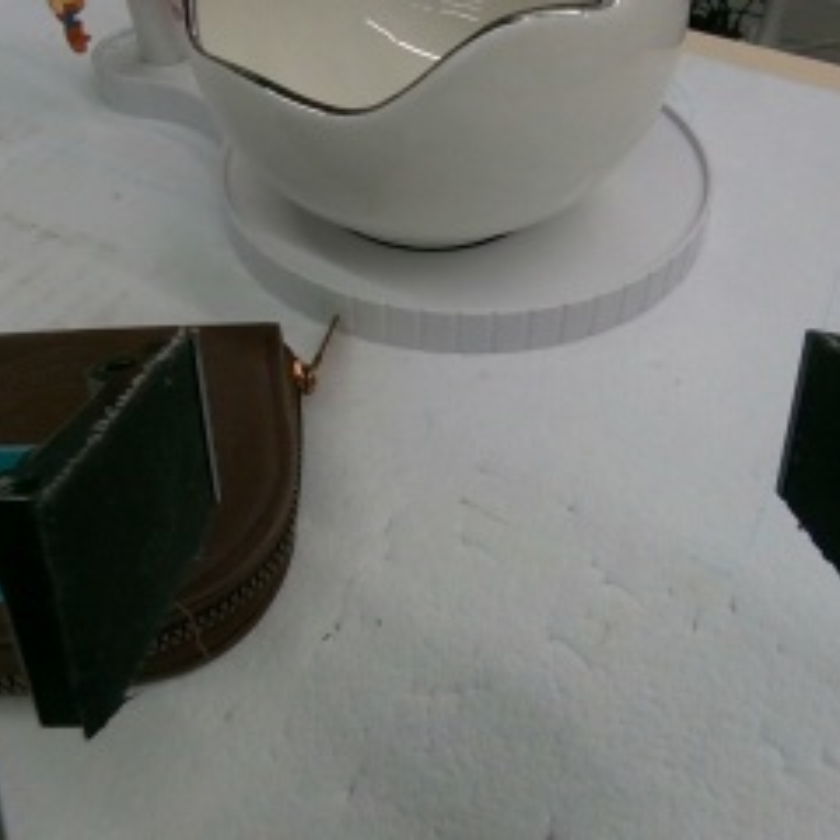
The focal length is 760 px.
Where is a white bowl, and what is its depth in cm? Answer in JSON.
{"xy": [435, 117], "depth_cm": 16.7}
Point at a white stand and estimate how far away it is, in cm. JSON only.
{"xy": [544, 288], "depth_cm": 21.7}
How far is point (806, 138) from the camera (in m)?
0.30
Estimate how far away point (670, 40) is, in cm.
18.3
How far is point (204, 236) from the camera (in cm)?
25.2
